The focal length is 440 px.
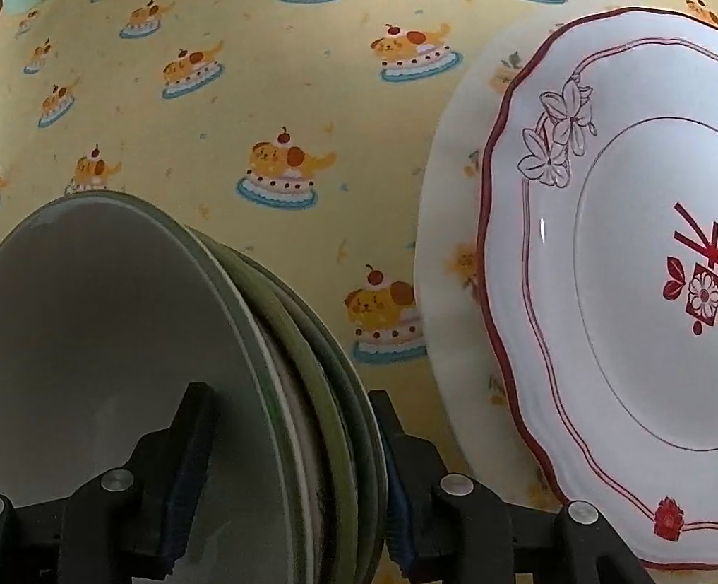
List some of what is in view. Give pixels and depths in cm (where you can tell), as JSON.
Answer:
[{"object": "red-trimmed plates", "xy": [664, 287]}, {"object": "yellow tablecloth", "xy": [290, 75], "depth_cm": 18.4}]

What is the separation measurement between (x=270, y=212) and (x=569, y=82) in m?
0.12

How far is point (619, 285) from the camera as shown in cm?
12.1

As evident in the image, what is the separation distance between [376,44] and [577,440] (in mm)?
176

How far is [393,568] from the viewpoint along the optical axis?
0.14 meters

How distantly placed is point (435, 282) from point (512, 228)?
0.03 m

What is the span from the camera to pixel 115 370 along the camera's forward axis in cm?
12.1

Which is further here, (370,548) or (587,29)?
(587,29)

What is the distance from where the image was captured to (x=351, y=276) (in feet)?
0.54

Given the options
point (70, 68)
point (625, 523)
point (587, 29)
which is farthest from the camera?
point (70, 68)

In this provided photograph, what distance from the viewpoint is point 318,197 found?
0.562 feet

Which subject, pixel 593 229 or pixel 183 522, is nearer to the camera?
pixel 183 522

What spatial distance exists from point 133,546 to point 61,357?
82mm

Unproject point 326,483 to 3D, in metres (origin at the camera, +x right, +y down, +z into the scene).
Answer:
(-0.005, 0.035, 0.075)

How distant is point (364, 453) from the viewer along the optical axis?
84 mm

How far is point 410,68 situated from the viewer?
17.3 cm

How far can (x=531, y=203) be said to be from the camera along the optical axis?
10.9 cm

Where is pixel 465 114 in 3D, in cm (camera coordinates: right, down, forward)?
(3.4, -5.3, 12.2)
